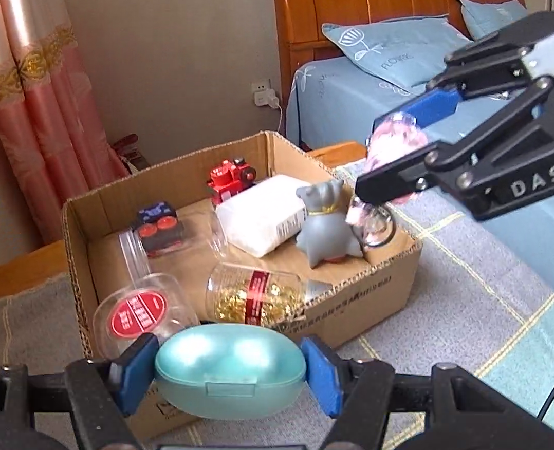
distance from camera to the grey figurine at column 326, row 224 - 33.3cm
the white box at column 266, row 214 camera range - 35.1cm
depth reading for the open cardboard box at column 359, row 301 - 27.0cm
more distant: point column 237, row 51 or the blue toy car at column 159, row 227 - point column 237, row 51
distance the white box at column 266, row 214 to the red toy train at column 231, row 178 - 7.8cm
